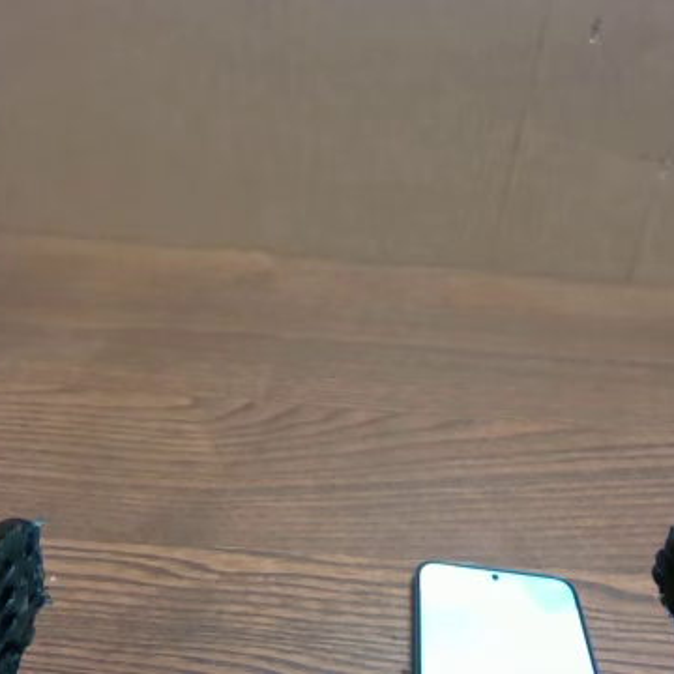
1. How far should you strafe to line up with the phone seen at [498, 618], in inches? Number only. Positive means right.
2.9
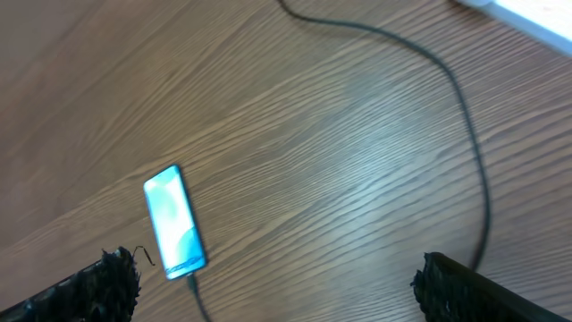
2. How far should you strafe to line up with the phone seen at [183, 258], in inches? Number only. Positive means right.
-5.8
